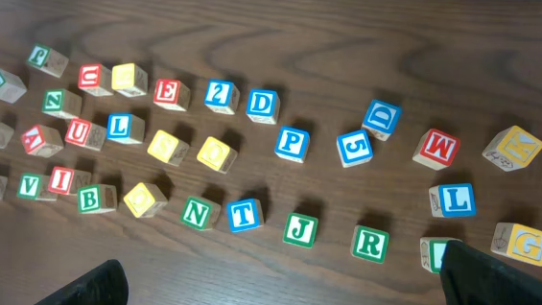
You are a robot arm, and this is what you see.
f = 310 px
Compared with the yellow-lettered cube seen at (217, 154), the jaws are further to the right in the image.
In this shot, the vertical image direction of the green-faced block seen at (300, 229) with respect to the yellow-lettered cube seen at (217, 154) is down.
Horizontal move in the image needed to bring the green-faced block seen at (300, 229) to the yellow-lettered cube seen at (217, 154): left.
